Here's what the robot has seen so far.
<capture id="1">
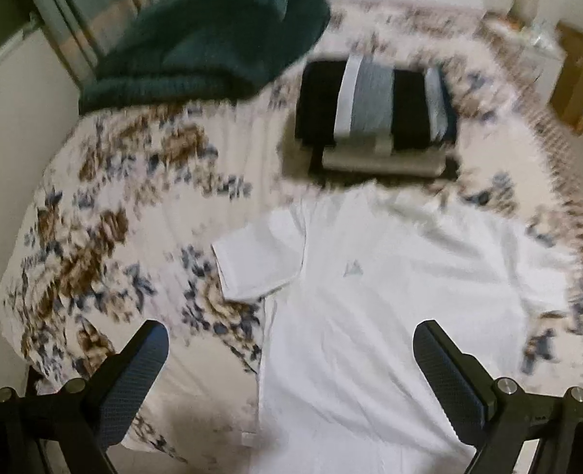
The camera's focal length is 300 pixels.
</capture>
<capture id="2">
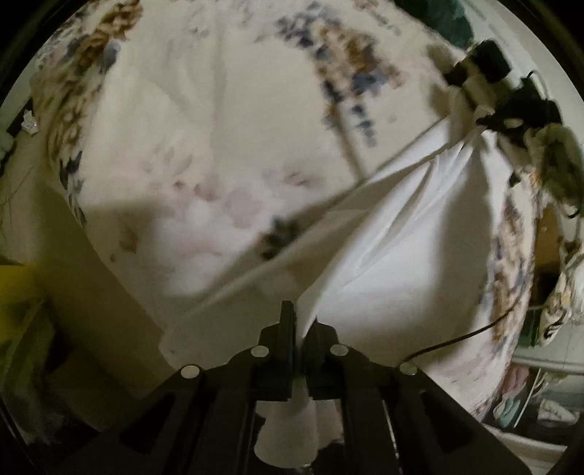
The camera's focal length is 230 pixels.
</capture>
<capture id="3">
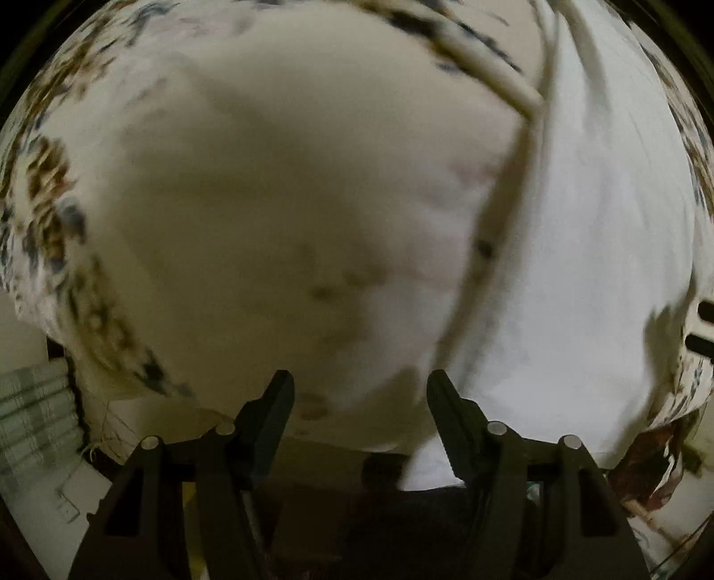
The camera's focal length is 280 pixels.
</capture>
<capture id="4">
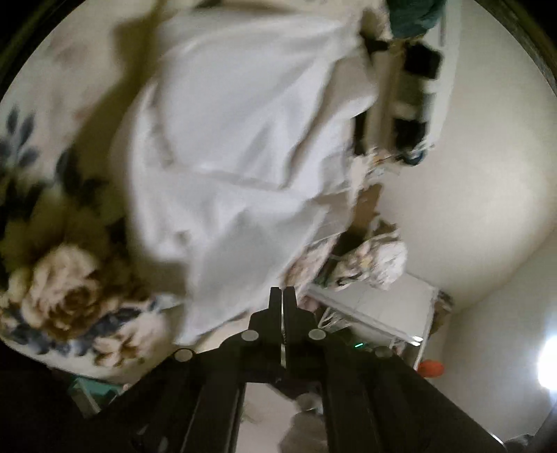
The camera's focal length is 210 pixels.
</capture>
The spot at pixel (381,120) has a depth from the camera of 15.2 in.
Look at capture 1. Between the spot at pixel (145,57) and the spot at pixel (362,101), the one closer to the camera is the spot at pixel (362,101).
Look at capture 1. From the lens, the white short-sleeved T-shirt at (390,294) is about 18.4 in away.
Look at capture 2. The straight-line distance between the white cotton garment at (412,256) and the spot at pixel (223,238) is 5.8 in.
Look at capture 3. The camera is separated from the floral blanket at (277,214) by 4.1 in.
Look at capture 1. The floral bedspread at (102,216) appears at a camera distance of 26.6 in.
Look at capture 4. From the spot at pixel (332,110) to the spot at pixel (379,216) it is 98.8 in.
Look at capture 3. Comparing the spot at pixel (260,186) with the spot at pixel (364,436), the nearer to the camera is the spot at pixel (260,186).
